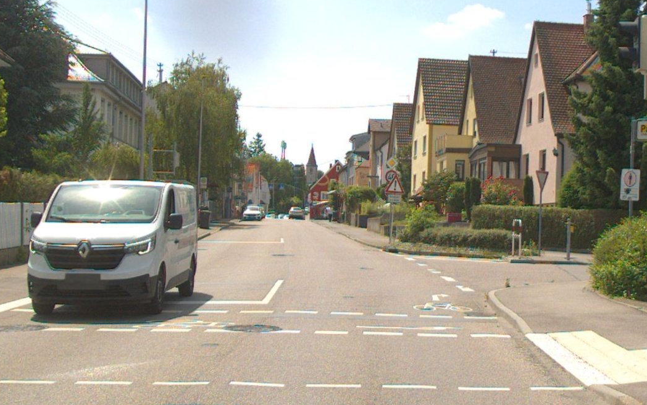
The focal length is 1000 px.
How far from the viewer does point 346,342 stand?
12413 mm

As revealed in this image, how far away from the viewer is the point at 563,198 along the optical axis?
39.1 meters

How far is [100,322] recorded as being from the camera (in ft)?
48.8

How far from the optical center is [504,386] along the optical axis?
366 inches

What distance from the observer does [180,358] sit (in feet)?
36.5

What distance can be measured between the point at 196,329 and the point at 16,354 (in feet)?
9.43

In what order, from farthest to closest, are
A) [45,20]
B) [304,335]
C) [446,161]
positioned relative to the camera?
[446,161] > [45,20] > [304,335]

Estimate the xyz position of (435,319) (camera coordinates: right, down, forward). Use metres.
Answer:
(1.72, 1.72, 15.22)

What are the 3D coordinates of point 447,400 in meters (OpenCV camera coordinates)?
(1.08, 1.65, 8.64)

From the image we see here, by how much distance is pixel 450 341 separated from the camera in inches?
499

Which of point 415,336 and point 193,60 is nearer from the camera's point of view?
point 415,336

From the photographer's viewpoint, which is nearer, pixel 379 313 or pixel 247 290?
pixel 379 313

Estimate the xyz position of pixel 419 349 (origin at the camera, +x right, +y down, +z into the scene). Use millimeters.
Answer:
(1152, 1673, 11923)

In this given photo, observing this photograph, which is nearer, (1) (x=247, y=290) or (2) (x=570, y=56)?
(1) (x=247, y=290)

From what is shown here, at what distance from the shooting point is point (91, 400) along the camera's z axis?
870 centimetres

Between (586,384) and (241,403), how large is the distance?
321cm

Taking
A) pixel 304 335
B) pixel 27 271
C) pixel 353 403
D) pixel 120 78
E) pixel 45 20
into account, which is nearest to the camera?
pixel 353 403

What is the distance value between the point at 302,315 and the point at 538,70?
125 ft

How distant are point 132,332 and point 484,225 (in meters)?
31.5

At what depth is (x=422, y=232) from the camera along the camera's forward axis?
133 ft

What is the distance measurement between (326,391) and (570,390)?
2237mm

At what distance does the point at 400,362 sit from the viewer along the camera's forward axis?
10.8 metres

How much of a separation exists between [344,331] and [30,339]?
4.05 m
